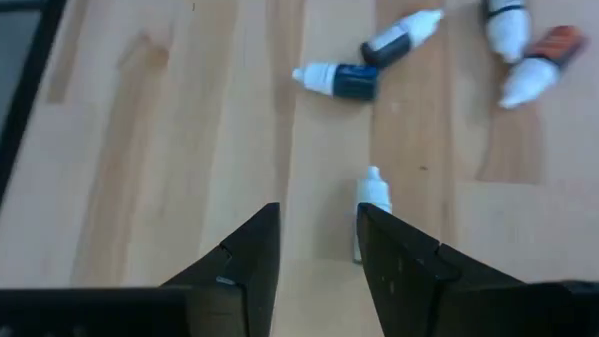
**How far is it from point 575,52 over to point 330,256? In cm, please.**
About 15.8 cm.

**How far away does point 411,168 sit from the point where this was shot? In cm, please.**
About 17.3 cm.

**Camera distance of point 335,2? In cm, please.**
About 20.7 cm.

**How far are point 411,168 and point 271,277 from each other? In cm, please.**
About 11.5 cm.

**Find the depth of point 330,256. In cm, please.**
About 16.7 cm.

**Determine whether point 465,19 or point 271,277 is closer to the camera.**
Point 271,277.

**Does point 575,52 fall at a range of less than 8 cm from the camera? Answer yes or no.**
No.

